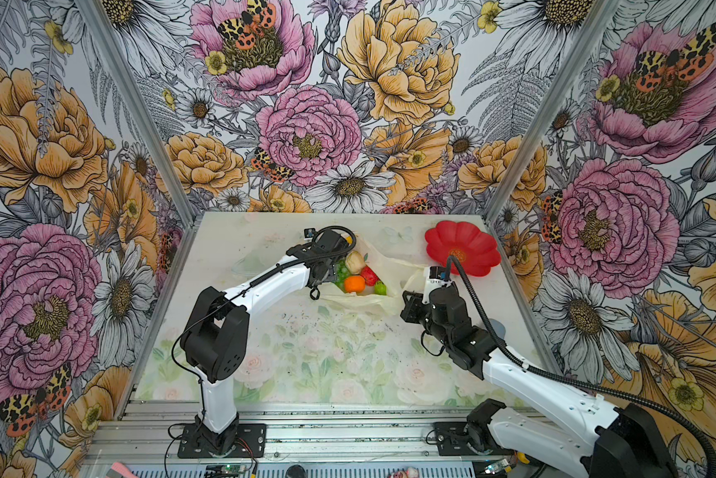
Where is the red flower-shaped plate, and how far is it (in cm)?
(475, 250), 113.7 cm
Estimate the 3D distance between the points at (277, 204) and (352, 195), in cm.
29.4
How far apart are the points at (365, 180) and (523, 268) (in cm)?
62.7
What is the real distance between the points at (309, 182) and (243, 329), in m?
0.761
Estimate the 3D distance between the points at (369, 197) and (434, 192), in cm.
24.6
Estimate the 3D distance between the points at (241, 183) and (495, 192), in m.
0.955
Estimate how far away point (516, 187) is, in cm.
111.5
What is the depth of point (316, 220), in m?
1.248
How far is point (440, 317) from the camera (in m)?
0.637
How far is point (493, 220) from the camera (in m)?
1.265
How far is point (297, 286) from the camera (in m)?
0.631
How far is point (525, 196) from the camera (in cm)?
106.7
